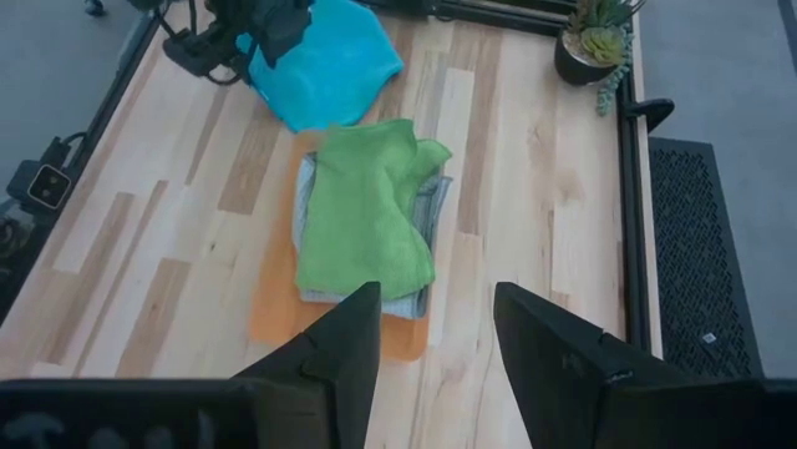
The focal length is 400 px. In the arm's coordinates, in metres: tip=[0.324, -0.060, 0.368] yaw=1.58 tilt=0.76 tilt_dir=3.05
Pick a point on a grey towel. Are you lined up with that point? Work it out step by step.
Grey towel: pixel (407, 306)
Going straight down, the gripper lands at: (378, 369)
Error right in the picture ~ 0.027 m
Error up in the picture ~ 0.058 m
Picture right, in the arm's axes = (cos(yaw), sin(yaw)) = (cos(1.58), sin(1.58)) = (-0.009, 1.000)
Picture up, in the arm's axes = (-sin(yaw), cos(yaw)) = (-1.000, -0.009)
Move = error right * picture right + error up * picture up = 0.027 * (-0.009, 1.000) + 0.058 * (-1.000, -0.009) = (-0.058, 0.026) m
New position = tip + move = (0.324, -0.060) + (-0.058, 0.026) = (0.266, -0.034) m
Length of the move = sqrt((-0.058)**2 + 0.026**2) = 0.064 m
Lined up (within 0.02 m)? 0.064 >= 0.02, so no
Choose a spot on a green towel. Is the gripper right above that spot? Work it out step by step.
Green towel: pixel (364, 245)
Going straight down, the gripper lands at: (378, 369)
Error right in the picture ~ -0.021 m
Error up in the picture ~ 0.121 m
Picture right, in the arm's axes = (cos(yaw), sin(yaw)) = (cos(1.58), sin(1.58)) = (-0.009, 1.000)
Picture up, in the arm's axes = (-sin(yaw), cos(yaw)) = (-1.000, -0.009)
Move = error right * picture right + error up * picture up = -0.021 * (-0.009, 1.000) + 0.121 * (-1.000, -0.009) = (-0.121, -0.022) m
New position = tip + move = (0.324, -0.060) + (-0.121, -0.022) = (0.203, -0.082) m
Length of the move = sqrt((-0.121)**2 + (-0.022)**2) = 0.123 m
Lined up (within 0.02 m)? 0.123 >= 0.02, so no
